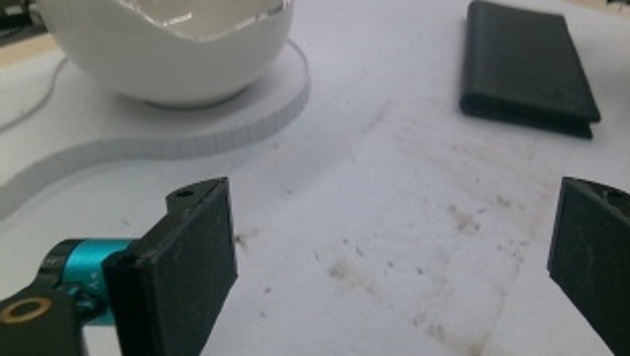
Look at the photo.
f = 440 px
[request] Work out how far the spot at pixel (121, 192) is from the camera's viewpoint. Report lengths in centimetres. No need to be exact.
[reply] I'd say 24 cm.
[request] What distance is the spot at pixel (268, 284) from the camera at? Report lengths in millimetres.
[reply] The depth is 196 mm.
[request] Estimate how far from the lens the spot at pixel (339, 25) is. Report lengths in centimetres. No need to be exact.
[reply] It's about 41 cm away.
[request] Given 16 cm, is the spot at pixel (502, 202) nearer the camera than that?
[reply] No
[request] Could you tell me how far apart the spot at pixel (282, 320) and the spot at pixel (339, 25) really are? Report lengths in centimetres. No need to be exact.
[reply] Straight line: 31 cm.
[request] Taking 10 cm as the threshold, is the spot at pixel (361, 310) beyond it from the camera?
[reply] Yes
